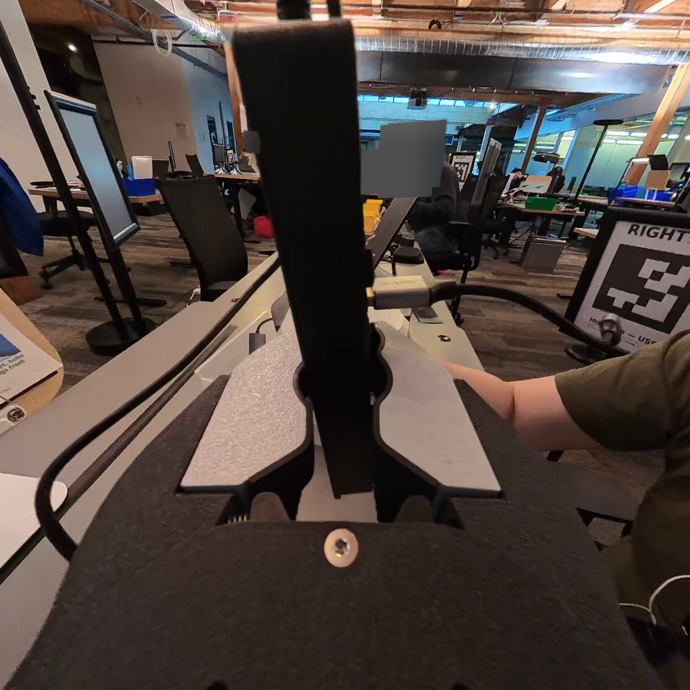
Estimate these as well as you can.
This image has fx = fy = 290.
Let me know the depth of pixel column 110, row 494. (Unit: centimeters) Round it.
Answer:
6 cm
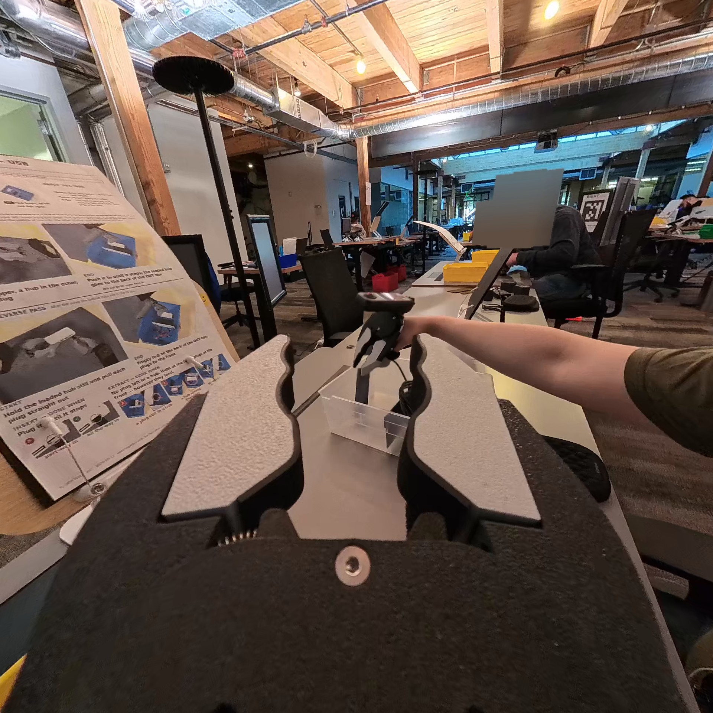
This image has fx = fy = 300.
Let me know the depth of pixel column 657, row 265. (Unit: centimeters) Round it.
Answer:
361 cm
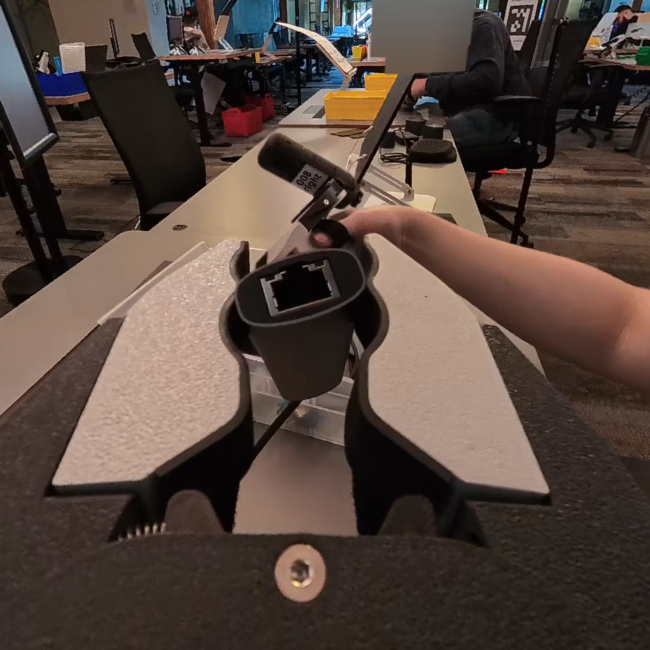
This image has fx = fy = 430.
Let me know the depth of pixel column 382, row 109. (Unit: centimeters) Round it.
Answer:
86 cm
